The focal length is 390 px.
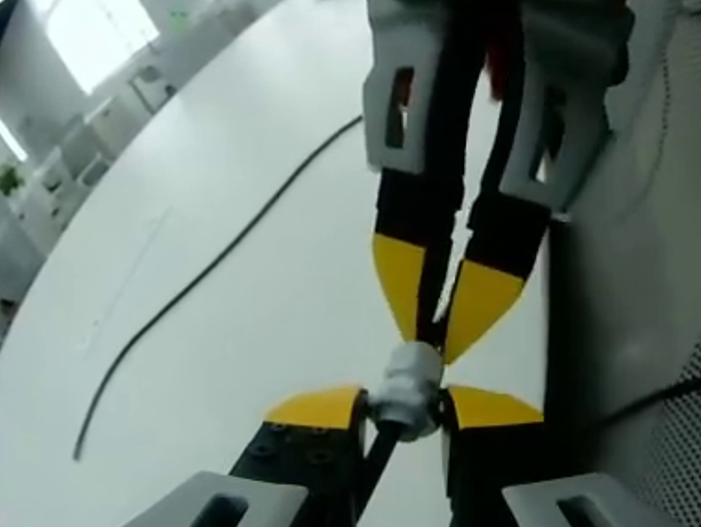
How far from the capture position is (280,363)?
32.1 centimetres

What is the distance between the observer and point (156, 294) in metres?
0.471

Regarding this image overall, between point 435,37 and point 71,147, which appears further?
point 71,147

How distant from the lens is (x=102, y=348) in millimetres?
464

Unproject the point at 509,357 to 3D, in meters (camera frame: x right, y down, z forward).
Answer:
(0.102, 0.064, 0.237)

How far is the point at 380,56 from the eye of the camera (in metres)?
0.120

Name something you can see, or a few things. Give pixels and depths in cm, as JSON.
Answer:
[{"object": "small white gland", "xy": [404, 383], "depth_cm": 11.1}]

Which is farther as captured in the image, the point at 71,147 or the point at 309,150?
the point at 71,147

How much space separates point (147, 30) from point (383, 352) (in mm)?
3315

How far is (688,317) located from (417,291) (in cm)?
19.4

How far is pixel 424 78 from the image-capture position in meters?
0.114

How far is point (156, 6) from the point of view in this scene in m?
2.250

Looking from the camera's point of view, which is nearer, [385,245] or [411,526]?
[385,245]

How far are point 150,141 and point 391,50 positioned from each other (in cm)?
105.1

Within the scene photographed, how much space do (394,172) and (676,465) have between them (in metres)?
0.220

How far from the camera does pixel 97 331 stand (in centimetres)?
49.4

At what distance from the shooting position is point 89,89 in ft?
9.208

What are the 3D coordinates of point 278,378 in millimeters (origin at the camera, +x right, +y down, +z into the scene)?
(-61, 96, 313)
